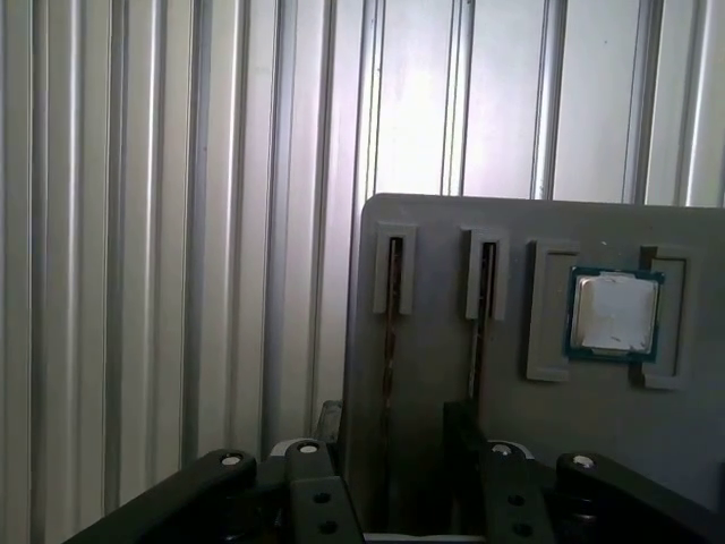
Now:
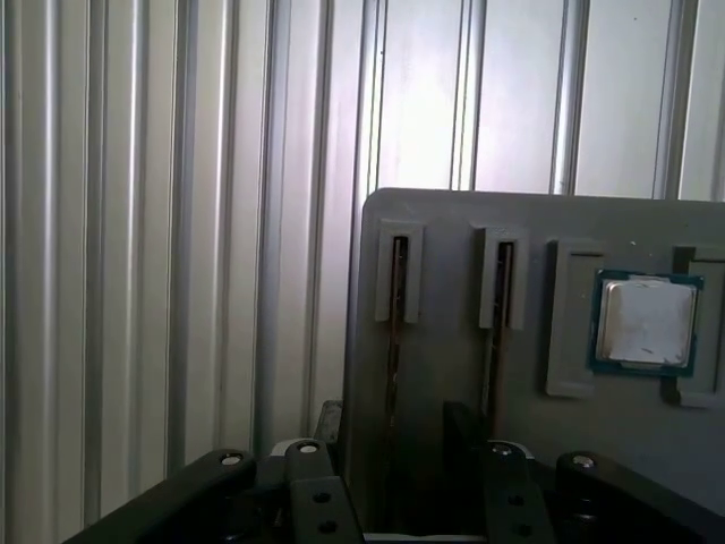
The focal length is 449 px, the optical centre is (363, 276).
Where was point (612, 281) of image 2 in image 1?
[584, 277]
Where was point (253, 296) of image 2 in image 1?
[261, 292]
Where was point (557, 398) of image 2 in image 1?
[537, 382]
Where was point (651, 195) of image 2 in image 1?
[622, 199]
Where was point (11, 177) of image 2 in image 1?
[37, 183]
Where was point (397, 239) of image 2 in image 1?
[392, 240]
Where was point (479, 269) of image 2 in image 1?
[467, 266]
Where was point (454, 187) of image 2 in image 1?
[445, 191]
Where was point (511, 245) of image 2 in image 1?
[494, 245]
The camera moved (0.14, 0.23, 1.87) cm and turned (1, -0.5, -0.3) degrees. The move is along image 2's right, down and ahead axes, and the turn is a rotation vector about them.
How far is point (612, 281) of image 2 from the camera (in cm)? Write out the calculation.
Match in image 1: (584, 277)
Lens distortion: small
Without the rotation = (584, 277) rotated by (-1, 0.5, 0.3) degrees = (589, 286)
Disparity in x = 589 - 612 = -23 px
Pixels from centre = 589 - 363 = 226 px
Depth = (focal length × move right - pixels from centre × move ahead) / disparity = (449 × 0.14 - 226 × 1.87) / (-23) = (62.86 - 422.62) / (-23) = -359.76 / (-23) = 15.6 cm
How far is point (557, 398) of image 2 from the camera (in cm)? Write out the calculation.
Match in image 1: (537, 382)
Lens distortion: small
Without the rotation = (537, 382) rotated by (-1, 0.5, 0.3) degrees = (542, 392)
Disparity in x = 542 - 557 = -15 px
Pixels from centre = 542 - 363 = 179 px
Depth = (focal length × move right - pixels from centre × move ahead) / disparity = (449 × 0.14 - 179 × 1.87) / (-15) = (62.86 - 334.73) / (-15) = -271.87 / (-15) = 18.1 cm
